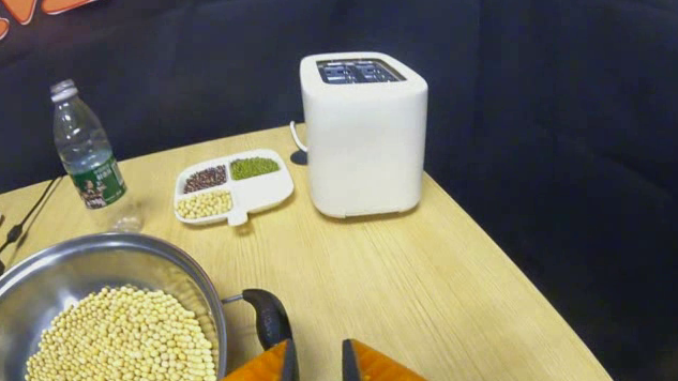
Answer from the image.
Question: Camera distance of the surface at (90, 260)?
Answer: 250 mm.

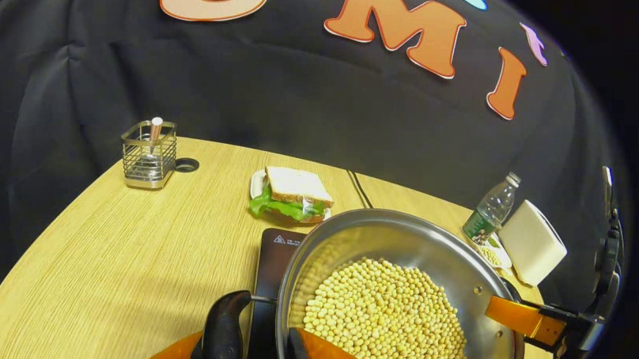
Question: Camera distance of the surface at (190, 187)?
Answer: 405 mm.

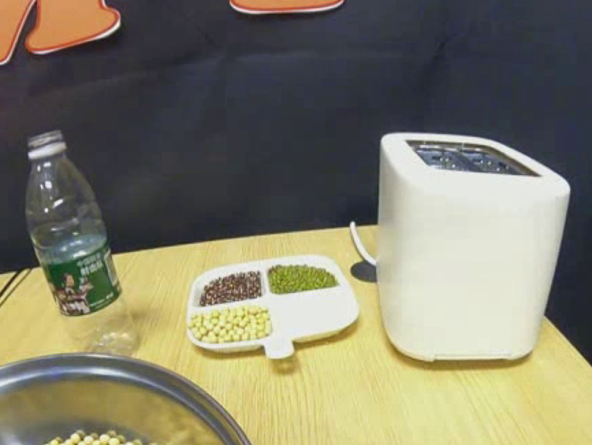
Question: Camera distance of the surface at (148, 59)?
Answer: 587 mm.

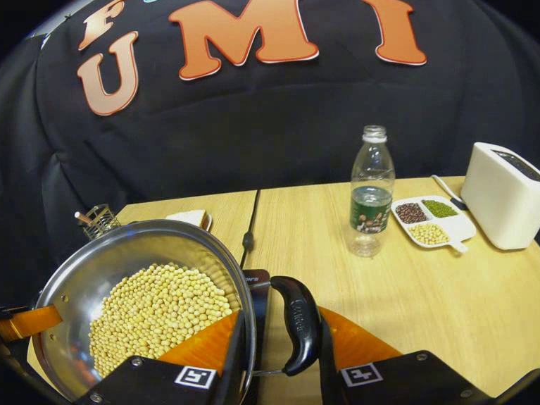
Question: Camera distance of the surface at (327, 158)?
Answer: 621 mm.

